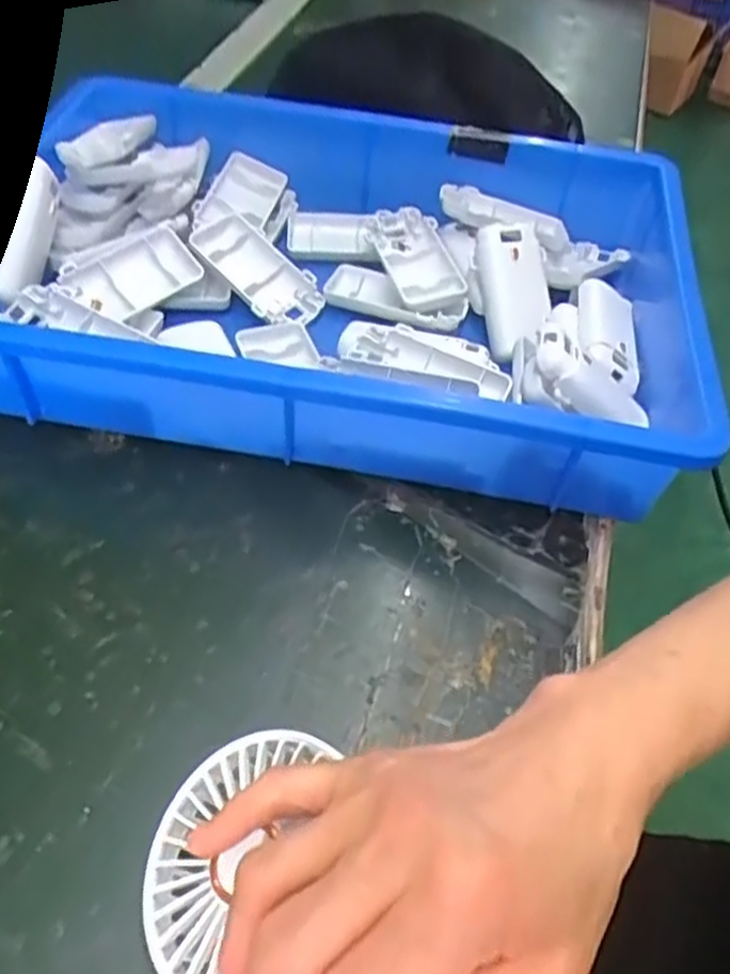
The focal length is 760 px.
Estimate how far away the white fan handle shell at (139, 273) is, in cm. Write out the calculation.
Opposite edges: (78, 300), (187, 247)
Real size ~ 7.8 cm
Size in pixels = sqrt((187 - 78)**2 + (300 - 247)**2) = 121 px
Depth = focal length * real size / size in pixels = 760 * 7.8 / 121 = 49.0 cm
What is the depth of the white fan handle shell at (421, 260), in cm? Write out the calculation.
Opposite edges: (386, 210), (448, 308)
Real size ~ 8.1 cm
Size in pixels = sqrt((448 - 386)**2 + (308 - 210)**2) = 116 px
Depth = focal length * real size / size in pixels = 760 * 8.1 / 116 = 53.1 cm
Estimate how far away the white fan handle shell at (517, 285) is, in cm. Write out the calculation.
Opposite edges: (489, 225), (511, 360)
Real size ~ 9.1 cm
Size in pixels = sqrt((511 - 489)**2 + (360 - 225)**2) = 137 px
Depth = focal length * real size / size in pixels = 760 * 9.1 / 137 = 50.5 cm
